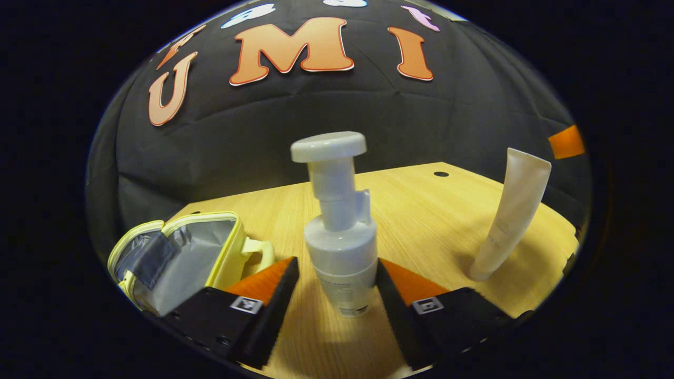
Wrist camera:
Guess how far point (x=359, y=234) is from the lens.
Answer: 3.6in
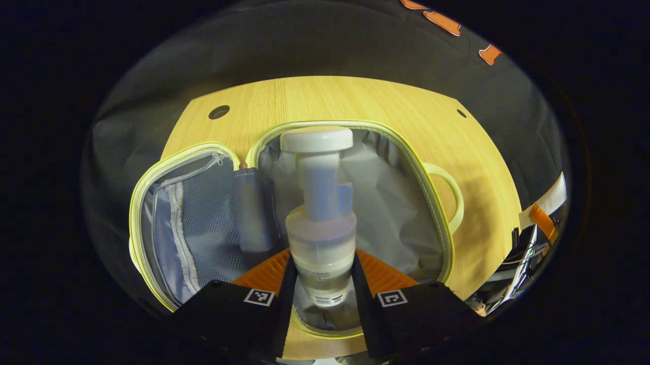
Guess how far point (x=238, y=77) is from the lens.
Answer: 12.0in
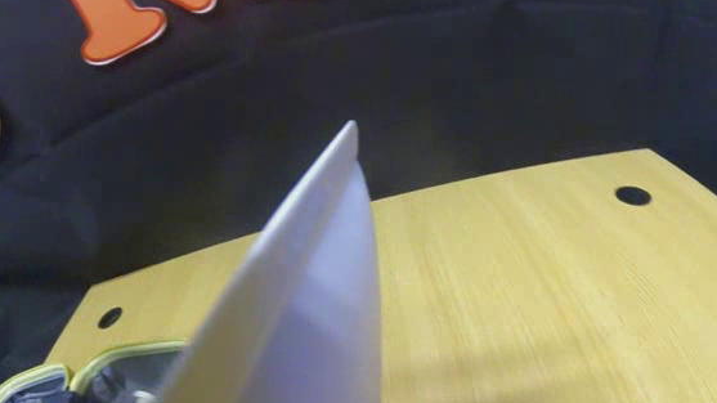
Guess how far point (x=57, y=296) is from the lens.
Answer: 25.3in
